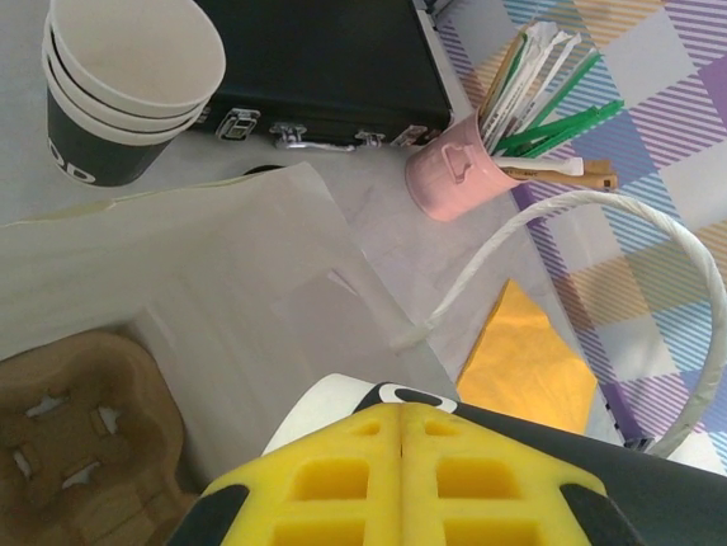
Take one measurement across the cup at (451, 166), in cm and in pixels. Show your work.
Physical size: about 8.6 cm
Edges: (434, 139), (476, 206)
Apparent size = sqrt((476 - 434)^2 + (206 - 139)^2) = 79 px
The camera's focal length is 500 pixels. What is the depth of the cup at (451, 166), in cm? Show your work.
Distance = focal length * physical size / apparent size = 500 * 8.6 / 79 = 54.4 cm
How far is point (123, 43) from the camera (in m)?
0.28
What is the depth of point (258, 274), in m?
0.19
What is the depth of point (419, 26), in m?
0.57
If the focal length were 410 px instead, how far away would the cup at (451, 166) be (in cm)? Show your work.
Distance = focal length * physical size / apparent size = 410 * 8.6 / 79 = 44.6 cm
